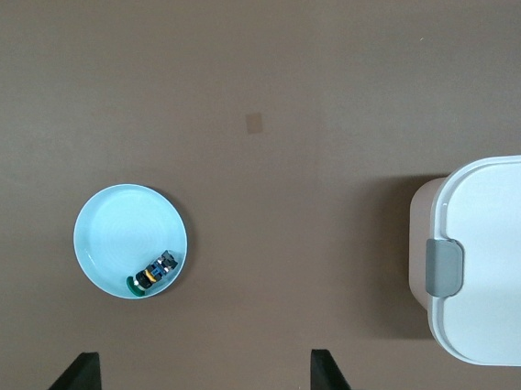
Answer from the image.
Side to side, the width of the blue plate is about 187 mm.
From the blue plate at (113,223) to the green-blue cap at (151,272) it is 110 mm.
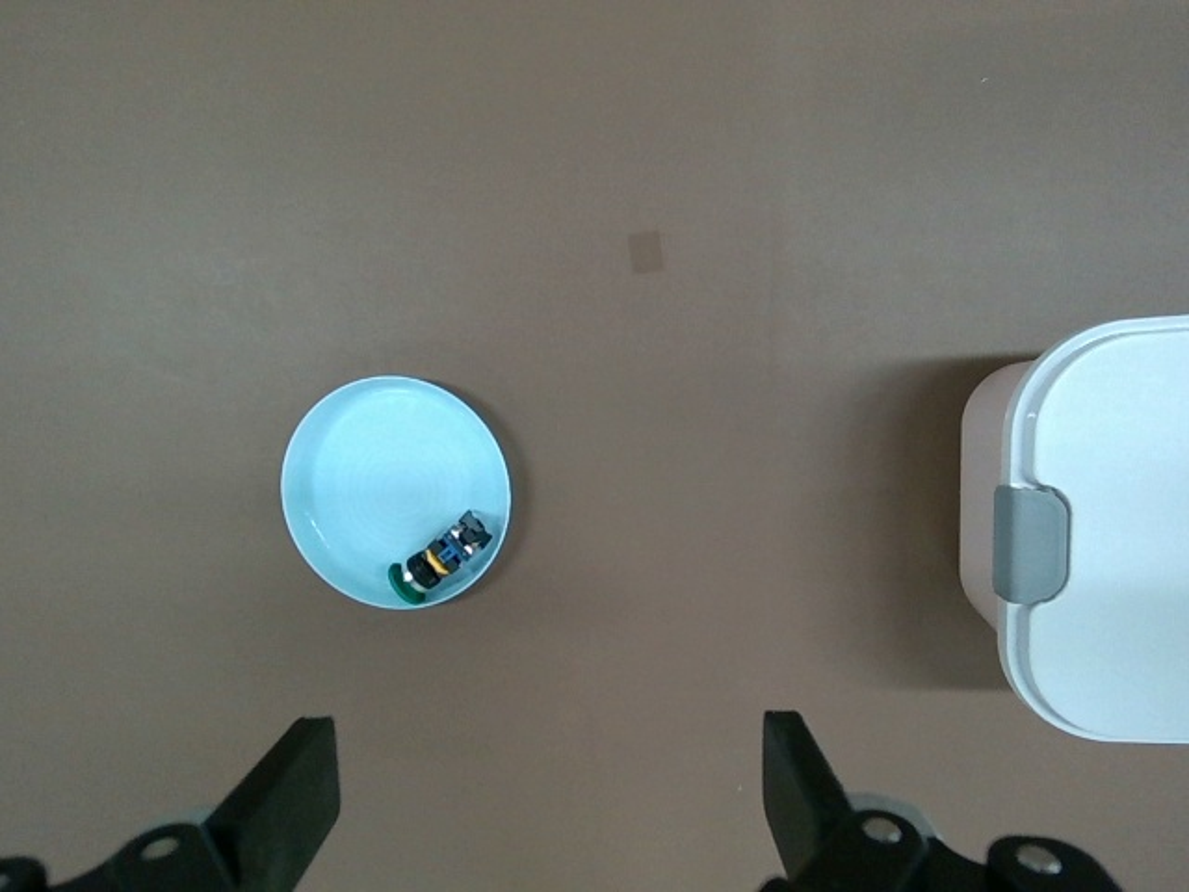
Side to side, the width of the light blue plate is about 187 mm.
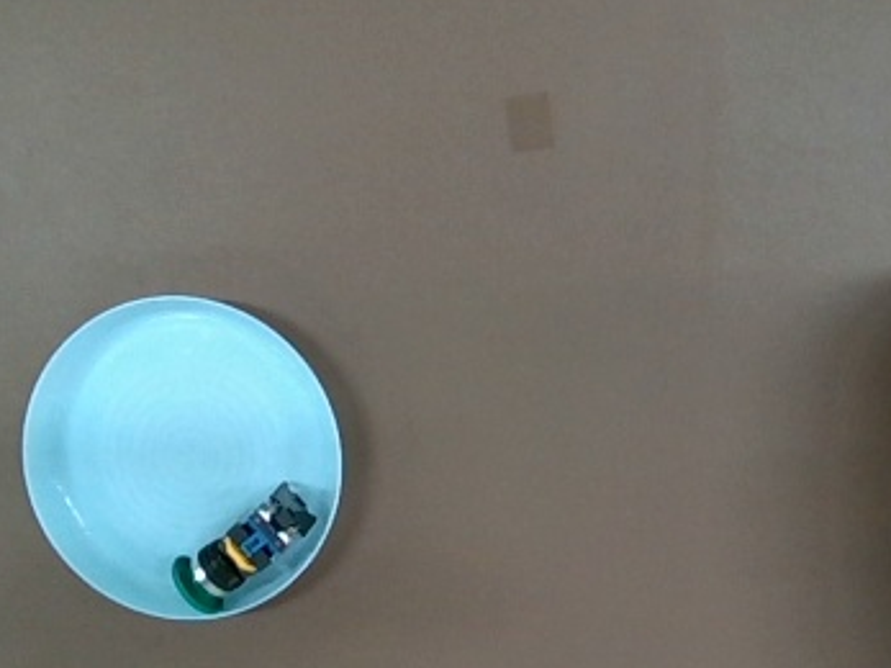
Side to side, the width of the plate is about 185 mm.
